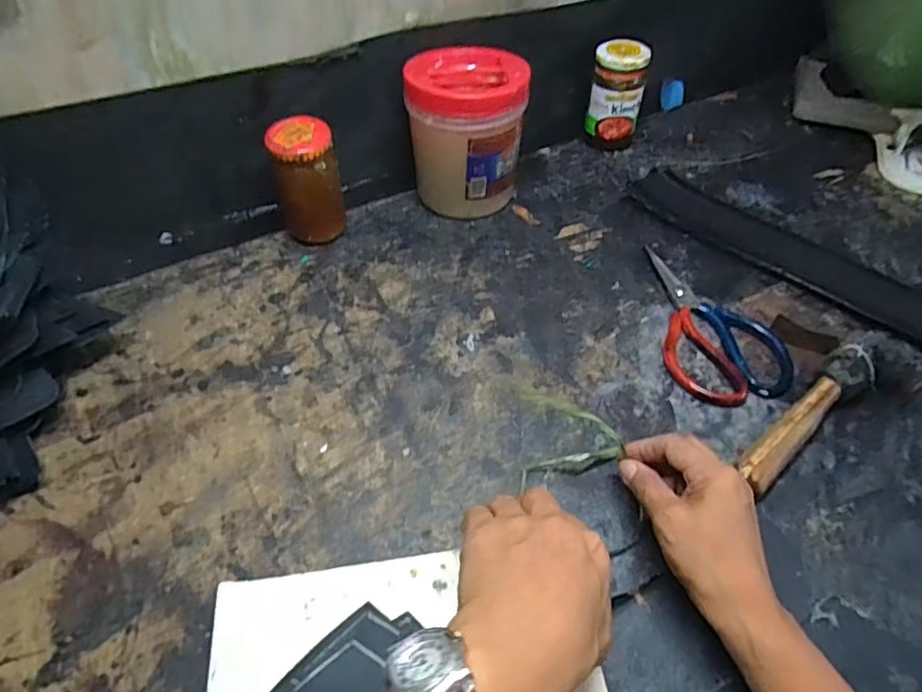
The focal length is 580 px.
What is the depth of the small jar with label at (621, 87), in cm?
68.7
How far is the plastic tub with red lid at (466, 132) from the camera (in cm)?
60.8
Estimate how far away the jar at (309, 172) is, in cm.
57.5
